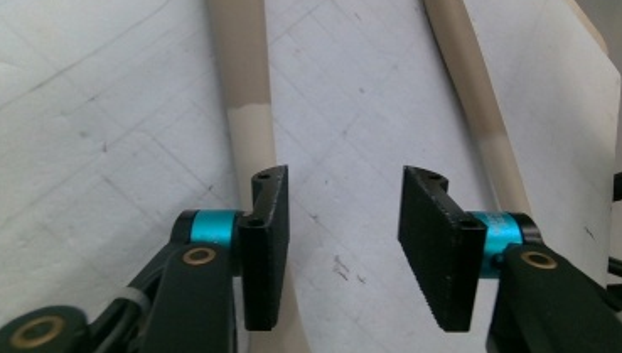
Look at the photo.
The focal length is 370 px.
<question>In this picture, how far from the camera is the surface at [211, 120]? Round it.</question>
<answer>The surface at [211, 120] lies at roughly 13 cm from the camera.</answer>
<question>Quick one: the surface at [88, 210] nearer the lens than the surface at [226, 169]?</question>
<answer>yes</answer>
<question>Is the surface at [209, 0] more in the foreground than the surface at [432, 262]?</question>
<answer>no</answer>
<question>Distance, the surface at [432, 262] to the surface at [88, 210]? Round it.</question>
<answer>From the surface at [432, 262] to the surface at [88, 210] it is 9 cm.</answer>
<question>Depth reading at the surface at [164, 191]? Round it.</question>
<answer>From the lens, the surface at [164, 191] is about 11 cm away.</answer>
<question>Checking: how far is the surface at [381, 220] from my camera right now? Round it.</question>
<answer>The photo places the surface at [381, 220] at a depth of 15 cm.</answer>
